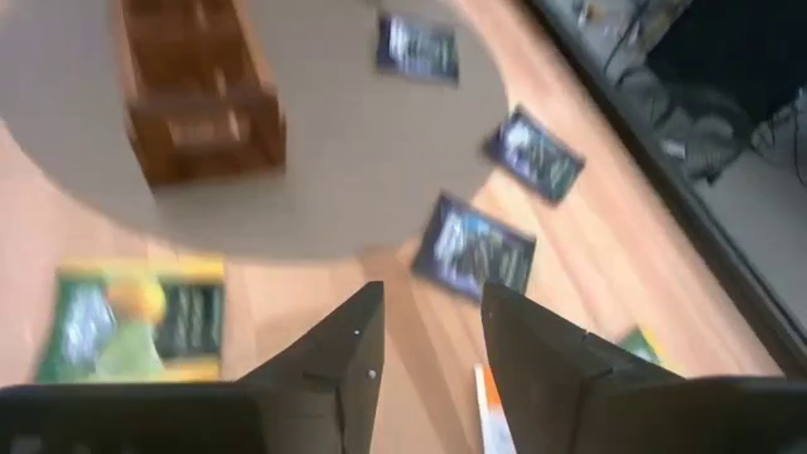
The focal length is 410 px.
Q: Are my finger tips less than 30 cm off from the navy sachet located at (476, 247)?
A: yes
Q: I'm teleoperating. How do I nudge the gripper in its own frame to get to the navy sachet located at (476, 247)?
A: right 3.9 cm, down 5.1 cm, forward 15.4 cm
